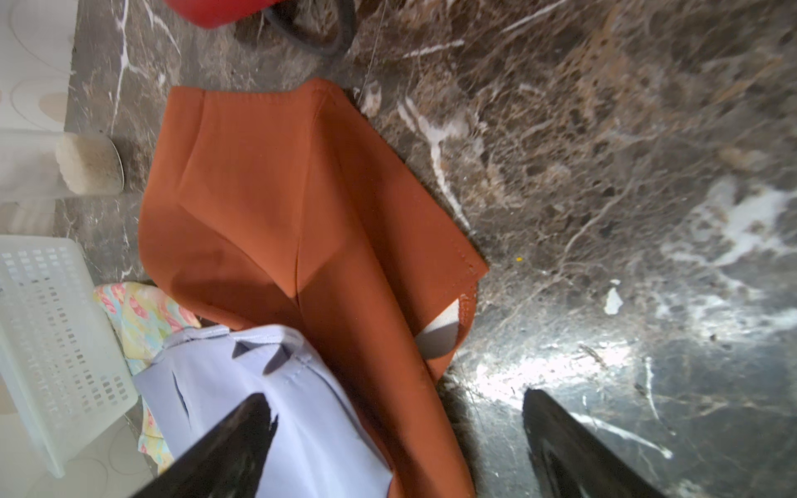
the cloth near x=294, y=230 distance along gripper axis (cm) = 8
the cloth near x=294, y=230 side relative to gripper (left/right) = left
